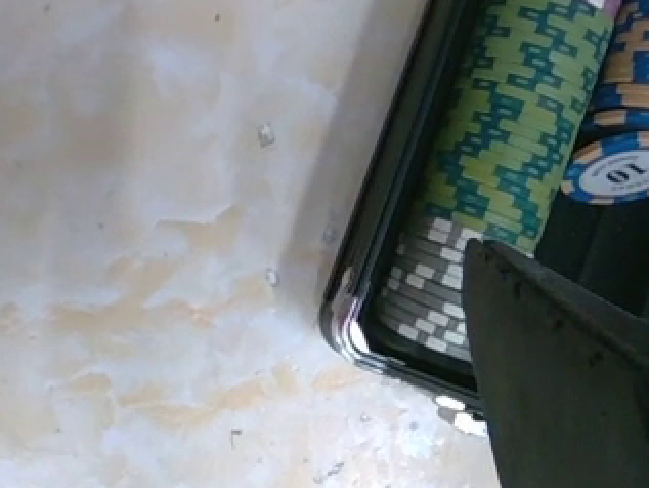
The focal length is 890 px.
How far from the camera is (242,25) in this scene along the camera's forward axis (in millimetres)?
288

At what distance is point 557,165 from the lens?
0.269 meters

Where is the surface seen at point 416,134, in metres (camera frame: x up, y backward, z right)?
(0.033, -0.271, 0.027)

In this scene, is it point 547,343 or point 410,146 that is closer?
point 547,343

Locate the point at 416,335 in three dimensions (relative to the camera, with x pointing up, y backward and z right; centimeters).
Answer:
(-2.5, -26.5, 2.5)

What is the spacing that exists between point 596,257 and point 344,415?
10.0 cm

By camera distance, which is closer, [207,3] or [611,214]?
[207,3]

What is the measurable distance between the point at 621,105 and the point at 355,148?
8.3 cm

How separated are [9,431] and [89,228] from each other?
0.071m

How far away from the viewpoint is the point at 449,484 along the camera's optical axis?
0.320 metres

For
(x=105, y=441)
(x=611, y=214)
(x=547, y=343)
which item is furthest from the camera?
(x=611, y=214)

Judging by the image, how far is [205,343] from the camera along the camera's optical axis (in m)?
0.296

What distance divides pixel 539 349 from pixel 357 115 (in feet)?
0.617

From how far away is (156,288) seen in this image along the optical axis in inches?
11.41

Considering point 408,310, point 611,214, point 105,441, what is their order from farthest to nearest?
point 611,214
point 105,441
point 408,310

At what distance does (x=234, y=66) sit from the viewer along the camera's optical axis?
0.289m

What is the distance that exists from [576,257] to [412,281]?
0.074 meters

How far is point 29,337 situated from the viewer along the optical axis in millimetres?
282

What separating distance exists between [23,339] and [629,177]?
201 mm

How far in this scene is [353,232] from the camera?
0.288m

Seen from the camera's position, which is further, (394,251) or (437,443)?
(437,443)

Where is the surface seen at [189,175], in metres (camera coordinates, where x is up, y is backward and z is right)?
(0.023, -0.289, -0.045)

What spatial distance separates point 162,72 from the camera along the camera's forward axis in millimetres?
283
